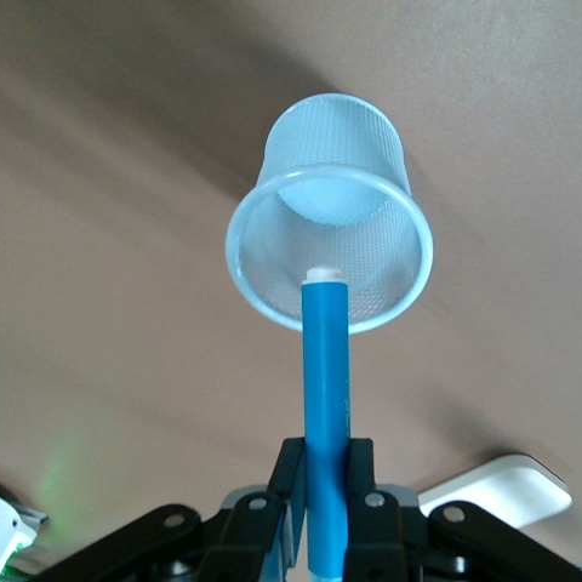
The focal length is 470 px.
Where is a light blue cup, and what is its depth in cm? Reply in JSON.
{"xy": [330, 230], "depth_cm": 28.6}
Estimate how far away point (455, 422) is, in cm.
43.3
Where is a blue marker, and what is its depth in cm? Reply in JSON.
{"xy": [325, 364], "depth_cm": 14.6}
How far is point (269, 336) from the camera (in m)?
0.36
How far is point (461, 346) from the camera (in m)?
0.37
